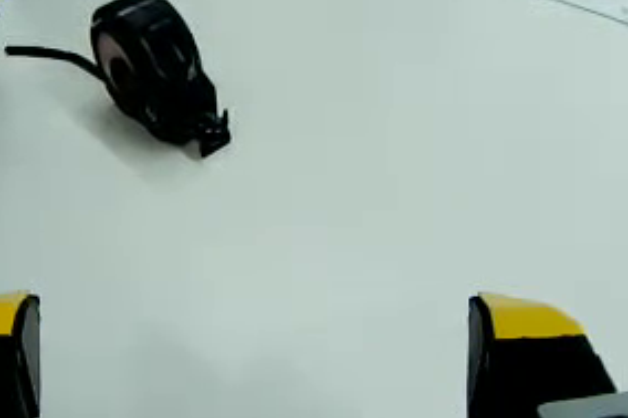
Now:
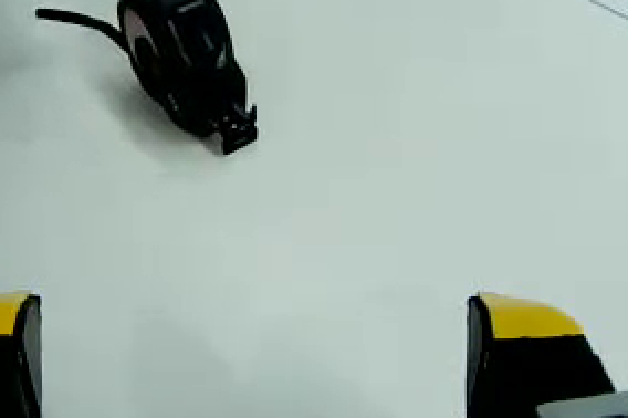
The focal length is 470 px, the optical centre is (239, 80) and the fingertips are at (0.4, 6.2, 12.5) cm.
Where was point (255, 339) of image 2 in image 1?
[245, 346]
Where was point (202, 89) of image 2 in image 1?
[176, 100]
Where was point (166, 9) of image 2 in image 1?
[138, 29]
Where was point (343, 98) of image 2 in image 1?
[306, 101]
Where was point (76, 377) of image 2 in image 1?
[75, 389]
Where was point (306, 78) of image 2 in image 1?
[270, 86]
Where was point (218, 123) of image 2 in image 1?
[194, 129]
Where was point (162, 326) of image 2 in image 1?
[156, 336]
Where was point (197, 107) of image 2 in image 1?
[174, 116]
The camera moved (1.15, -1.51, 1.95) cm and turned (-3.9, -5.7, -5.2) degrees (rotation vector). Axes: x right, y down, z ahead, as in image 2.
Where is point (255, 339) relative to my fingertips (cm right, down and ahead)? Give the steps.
In image 1: (245, 346)
Lens distortion: too large to triangulate
Estimated depth ≈ 17.5 cm
Right of the camera ≈ 0.6 cm
Down from the camera ≈ 10.8 cm
Offset = (right, down, depth) - fingertips = (0.6, 10.8, 17.5) - (0.4, 6.2, 12.5) = (0.2, 4.6, 5.0) cm
Between the fingers? no
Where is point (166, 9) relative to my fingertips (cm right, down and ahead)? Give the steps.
In image 1: (138, 29)
Lens distortion: small
Corrected for the turn = (138, 29) rotated by (3.9, 5.7, 5.2) degrees = (192, -9)
Parallax in x = 192 - 166 = 26 px
Pixels from centre = 192 - 239 = -47 px
Depth = (focal length · move right - pixels from centre · move ahead) / parallax = (470 · 1.15 - (-47) · 1.95) / 26 = (540.5 - (-91.65)) / 26 = 632.15 / 26 = 24.3 cm
Right of the camera = (x - centre x) · depth / focal length = (166 - 239) · 24.3 / 470 = -3.8 cm
Down from the camera = (y - centre y) · depth / focal length = (9 - 80) · 24.3 / 470 = -3.7 cm
Offset = (right, down, depth) - fingertips = (-3.8, -3.7, 24.3) - (0.4, 6.2, 12.5) = (-4.2, -9.9, 11.8) cm
Between the fingers? no
